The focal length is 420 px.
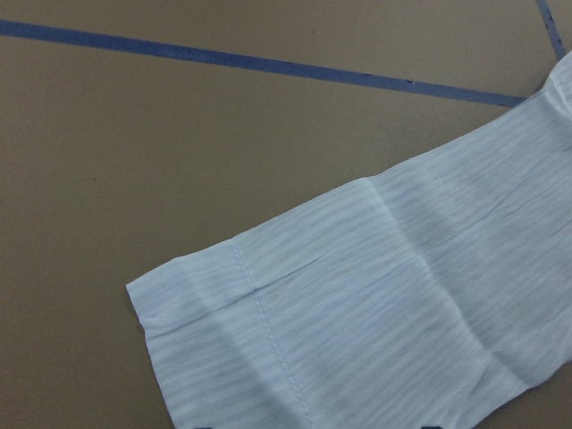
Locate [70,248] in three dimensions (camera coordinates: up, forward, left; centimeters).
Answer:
(-1.3, 17.6, 9.1)

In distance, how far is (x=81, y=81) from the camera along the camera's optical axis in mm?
208

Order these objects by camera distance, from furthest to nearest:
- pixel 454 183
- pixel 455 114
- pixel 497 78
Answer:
1. pixel 497 78
2. pixel 455 114
3. pixel 454 183

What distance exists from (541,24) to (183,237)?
1.046 ft

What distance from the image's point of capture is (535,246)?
22.9cm

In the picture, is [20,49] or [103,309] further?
[20,49]

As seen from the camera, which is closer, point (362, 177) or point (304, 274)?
point (304, 274)

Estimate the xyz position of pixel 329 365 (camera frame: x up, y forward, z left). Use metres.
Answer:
(-0.064, 0.179, -0.018)

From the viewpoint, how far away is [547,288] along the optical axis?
21.9 centimetres

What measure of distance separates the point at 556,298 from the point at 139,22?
0.886 ft

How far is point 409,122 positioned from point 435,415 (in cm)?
15.7

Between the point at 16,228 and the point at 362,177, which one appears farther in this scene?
the point at 362,177

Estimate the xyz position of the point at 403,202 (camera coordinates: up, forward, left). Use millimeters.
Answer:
(8, 221, -62)

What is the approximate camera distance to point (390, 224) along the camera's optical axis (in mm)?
213

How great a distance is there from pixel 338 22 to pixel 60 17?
16.2 centimetres

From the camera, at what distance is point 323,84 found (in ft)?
0.801

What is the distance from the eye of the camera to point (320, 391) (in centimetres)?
17.4

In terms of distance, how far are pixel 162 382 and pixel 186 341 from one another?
0.68 inches

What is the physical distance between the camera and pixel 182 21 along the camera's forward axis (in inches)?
9.40

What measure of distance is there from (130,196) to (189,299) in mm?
56

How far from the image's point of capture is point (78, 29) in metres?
0.220

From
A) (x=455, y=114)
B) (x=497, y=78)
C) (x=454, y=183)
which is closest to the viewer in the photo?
(x=454, y=183)

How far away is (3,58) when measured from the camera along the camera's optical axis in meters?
0.203
